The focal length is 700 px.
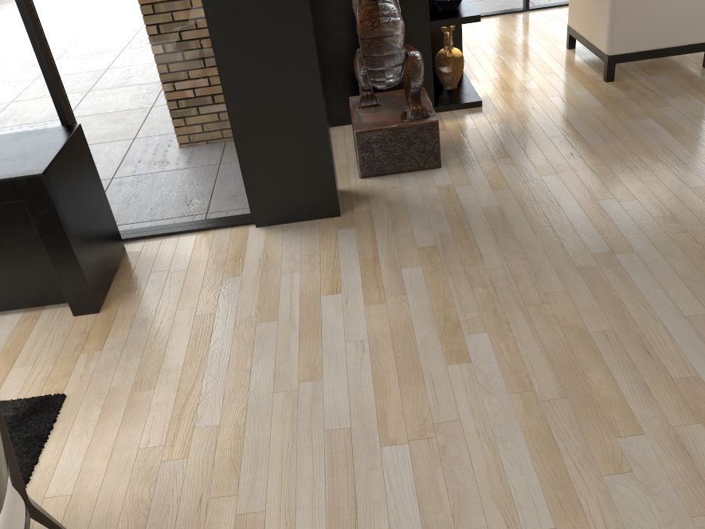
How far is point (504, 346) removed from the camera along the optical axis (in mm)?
2849

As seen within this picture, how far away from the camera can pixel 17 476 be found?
202cm

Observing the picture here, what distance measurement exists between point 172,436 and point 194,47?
200cm

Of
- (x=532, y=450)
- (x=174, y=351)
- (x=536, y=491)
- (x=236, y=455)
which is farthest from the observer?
(x=174, y=351)

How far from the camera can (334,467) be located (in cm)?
240

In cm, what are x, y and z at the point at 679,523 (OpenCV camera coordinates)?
(98, 77, 204)

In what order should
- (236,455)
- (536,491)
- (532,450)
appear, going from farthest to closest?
1. (236,455)
2. (532,450)
3. (536,491)

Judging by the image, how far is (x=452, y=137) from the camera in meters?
4.81

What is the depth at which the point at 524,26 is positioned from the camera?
22.8 feet

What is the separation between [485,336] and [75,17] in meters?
2.48

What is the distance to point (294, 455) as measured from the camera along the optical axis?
248 cm

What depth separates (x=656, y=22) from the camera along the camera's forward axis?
202 inches

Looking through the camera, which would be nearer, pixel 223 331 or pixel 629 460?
pixel 629 460

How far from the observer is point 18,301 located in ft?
11.5

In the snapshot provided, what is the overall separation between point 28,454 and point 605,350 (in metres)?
2.26

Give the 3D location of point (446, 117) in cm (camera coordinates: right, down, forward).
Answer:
(68, -105, 514)

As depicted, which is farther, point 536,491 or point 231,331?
point 231,331

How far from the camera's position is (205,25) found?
140 inches

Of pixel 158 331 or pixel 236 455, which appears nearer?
pixel 236 455

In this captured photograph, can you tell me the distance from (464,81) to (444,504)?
4112 millimetres

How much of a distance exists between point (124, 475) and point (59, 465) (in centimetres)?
28

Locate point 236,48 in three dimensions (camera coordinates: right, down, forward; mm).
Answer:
(-567, -1047, 3534)

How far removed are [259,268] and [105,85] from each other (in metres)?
1.22
